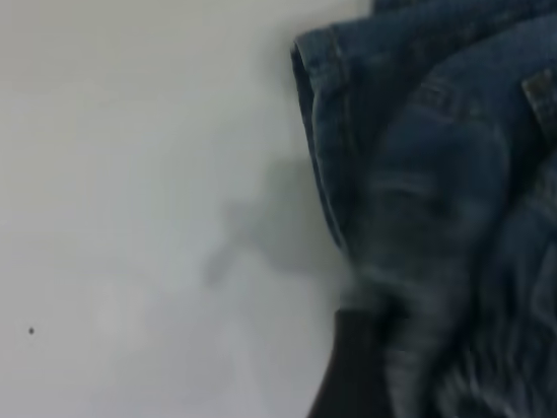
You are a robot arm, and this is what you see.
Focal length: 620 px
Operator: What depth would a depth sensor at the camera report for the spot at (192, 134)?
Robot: Measured from the camera, the spot at (192, 134) is 39.9 cm away.
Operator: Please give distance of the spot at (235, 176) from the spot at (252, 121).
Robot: Measured in 3D, the distance from the spot at (235, 176) to the spot at (252, 121) is 3.6 cm.
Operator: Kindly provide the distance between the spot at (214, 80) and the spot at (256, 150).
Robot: Measured in 3D, the distance from the spot at (214, 80) to the spot at (256, 150) is 5.3 cm.
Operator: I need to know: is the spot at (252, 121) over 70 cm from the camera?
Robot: no
